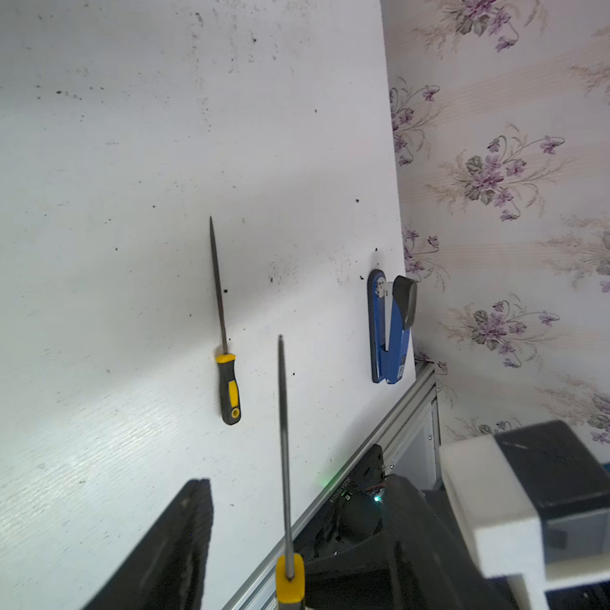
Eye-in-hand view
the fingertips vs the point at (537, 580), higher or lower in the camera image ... higher
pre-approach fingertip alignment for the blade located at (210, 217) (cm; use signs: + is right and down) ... [-7.8, -1.4]
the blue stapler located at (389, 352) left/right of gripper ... right
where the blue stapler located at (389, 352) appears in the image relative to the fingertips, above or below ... above
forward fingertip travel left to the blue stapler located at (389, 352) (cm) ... 34.7
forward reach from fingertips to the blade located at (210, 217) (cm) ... 23.4
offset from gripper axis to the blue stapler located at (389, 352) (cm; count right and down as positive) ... [12.9, 19.7]
